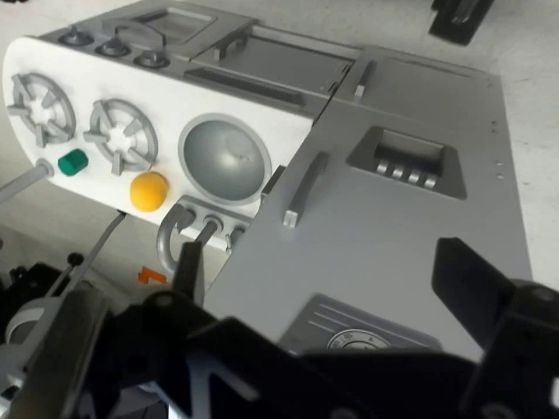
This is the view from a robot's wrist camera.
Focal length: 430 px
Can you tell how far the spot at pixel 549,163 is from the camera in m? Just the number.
0.986
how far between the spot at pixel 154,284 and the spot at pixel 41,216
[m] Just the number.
0.623
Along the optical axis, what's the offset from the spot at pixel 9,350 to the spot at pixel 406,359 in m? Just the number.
-1.045
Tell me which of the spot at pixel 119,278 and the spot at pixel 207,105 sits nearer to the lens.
spot at pixel 207,105
